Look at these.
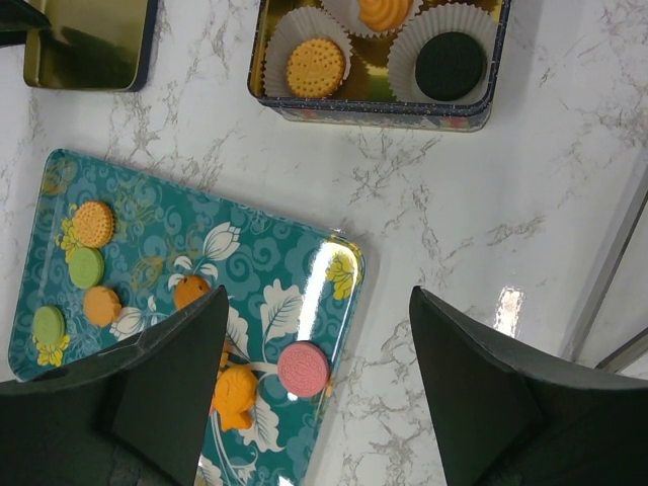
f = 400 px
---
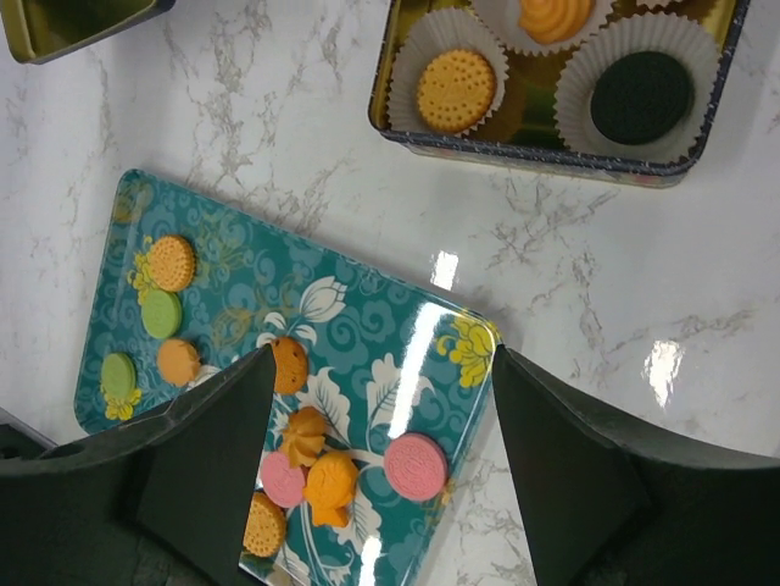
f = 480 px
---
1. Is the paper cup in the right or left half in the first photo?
right
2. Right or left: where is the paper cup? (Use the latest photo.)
right
